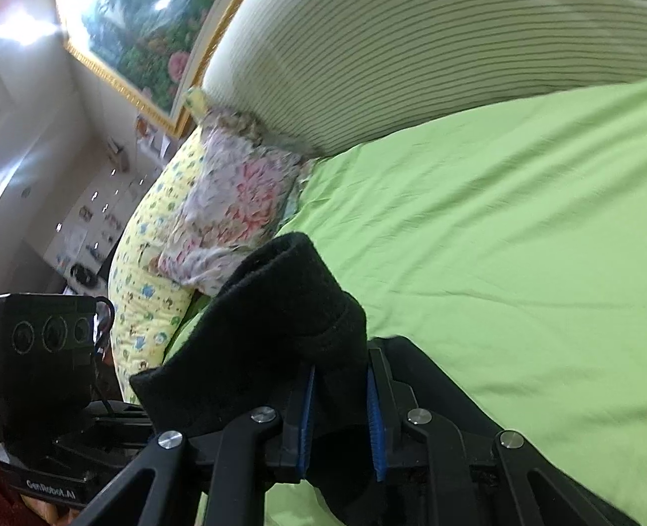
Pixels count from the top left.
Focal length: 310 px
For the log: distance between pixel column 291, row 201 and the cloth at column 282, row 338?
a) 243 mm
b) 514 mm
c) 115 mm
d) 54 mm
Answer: b
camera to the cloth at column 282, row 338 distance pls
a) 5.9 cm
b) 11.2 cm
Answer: b
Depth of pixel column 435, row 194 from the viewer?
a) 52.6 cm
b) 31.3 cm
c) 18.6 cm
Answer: b
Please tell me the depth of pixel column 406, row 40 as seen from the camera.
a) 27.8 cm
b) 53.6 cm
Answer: a
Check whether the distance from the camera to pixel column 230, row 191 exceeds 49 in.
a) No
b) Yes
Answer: a
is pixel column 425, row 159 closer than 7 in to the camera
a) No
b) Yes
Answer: a
